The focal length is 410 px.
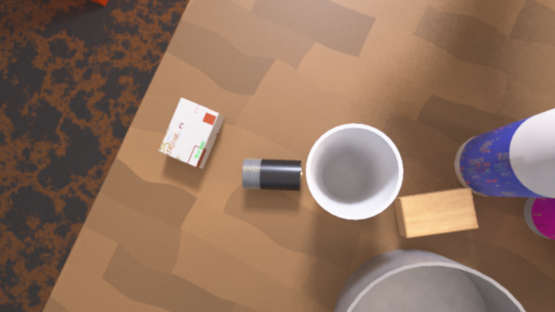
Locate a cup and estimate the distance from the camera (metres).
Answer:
[354, 171], 0.440 metres

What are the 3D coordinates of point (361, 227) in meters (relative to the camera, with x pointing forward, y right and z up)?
(0.438, 0.091, -0.078)

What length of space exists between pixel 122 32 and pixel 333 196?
4.337 feet

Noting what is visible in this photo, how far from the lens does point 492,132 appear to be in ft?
1.21

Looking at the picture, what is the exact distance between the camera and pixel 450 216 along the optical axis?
1.294ft

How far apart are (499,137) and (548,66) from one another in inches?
6.42

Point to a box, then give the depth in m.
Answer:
[191, 133], 0.437 m

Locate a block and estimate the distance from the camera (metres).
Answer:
(436, 213), 0.396 metres

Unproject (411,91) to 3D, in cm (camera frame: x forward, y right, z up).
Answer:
(44.5, 14.7, 7.1)

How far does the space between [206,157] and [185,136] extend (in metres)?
0.04

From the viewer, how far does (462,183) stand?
0.43 metres

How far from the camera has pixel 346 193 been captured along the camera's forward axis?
0.44 meters

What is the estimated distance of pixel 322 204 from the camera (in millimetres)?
335

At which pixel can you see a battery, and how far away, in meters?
(272,174), 0.419 meters

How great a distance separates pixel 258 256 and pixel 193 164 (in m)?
0.12

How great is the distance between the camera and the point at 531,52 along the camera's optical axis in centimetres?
43.6

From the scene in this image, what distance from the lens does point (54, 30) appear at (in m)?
1.52

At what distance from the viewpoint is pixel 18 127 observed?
4.911ft
